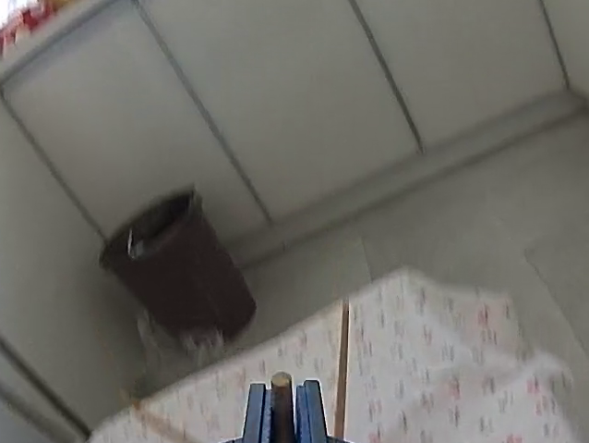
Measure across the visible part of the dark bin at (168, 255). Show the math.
Real size ≈ 21.7 cm
Opposite edges: (137, 300), (227, 251)
Size in pixels = √((227 − 137)² + (300 − 251)²) = 102 px
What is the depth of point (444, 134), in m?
1.279
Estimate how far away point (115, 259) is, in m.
1.198
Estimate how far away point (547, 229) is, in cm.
100.9
